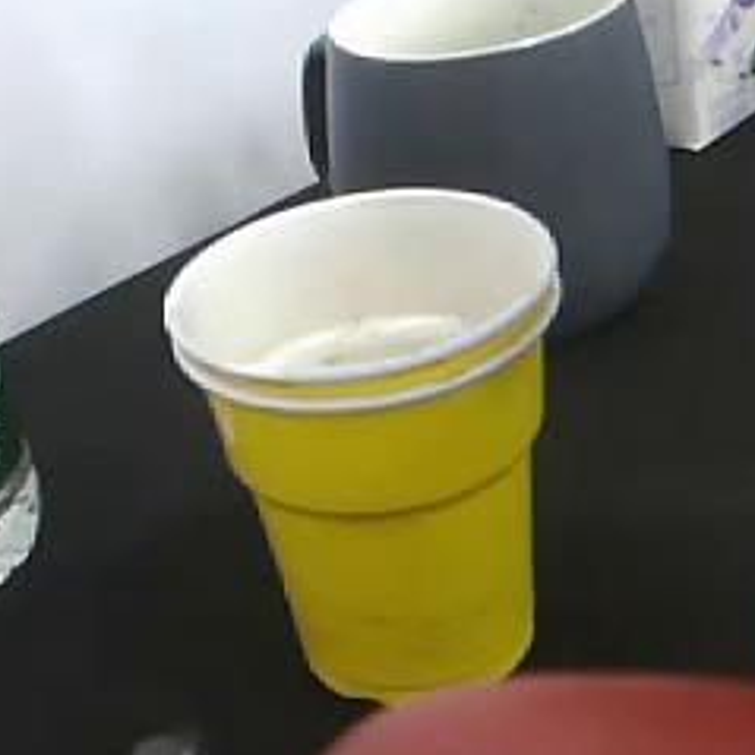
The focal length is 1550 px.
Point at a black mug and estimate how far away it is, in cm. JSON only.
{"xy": [503, 93], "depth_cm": 39.3}
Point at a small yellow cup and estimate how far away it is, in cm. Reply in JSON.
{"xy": [390, 443], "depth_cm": 26.9}
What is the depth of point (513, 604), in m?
0.307
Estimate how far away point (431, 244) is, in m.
0.310
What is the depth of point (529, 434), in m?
0.287
